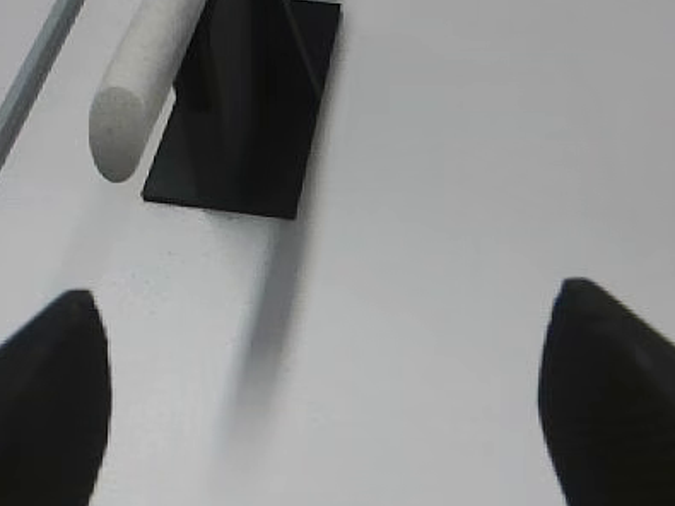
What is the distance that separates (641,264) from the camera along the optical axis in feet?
1.347

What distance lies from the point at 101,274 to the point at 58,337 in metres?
0.315

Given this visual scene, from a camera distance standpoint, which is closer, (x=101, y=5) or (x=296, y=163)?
(x=296, y=163)

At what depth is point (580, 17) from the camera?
1.643ft

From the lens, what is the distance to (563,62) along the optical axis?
0.482m

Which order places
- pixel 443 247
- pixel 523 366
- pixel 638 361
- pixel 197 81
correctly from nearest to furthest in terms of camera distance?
pixel 638 361
pixel 197 81
pixel 523 366
pixel 443 247

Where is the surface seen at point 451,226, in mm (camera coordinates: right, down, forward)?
(58, -13, 422)

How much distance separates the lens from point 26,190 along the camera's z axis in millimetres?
431

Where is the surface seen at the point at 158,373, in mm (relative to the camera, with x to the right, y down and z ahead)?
(-79, 53, 379)

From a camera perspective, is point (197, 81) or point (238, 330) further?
point (238, 330)

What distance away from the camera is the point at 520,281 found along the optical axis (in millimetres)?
405

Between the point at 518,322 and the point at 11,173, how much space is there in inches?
10.54

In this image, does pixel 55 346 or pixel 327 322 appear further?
pixel 327 322

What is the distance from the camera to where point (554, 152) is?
44.6 centimetres

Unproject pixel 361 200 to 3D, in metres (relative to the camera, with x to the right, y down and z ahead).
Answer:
(0.012, -0.027, 0.429)

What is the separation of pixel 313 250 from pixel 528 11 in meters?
0.216

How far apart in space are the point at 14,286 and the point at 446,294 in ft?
0.671

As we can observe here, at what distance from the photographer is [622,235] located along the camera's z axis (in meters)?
0.419

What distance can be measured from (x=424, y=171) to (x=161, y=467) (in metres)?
0.195

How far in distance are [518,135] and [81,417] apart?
1.243ft

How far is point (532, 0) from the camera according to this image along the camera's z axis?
1.669ft

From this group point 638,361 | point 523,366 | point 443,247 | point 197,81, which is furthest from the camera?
point 443,247

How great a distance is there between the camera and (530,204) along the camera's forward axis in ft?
1.407
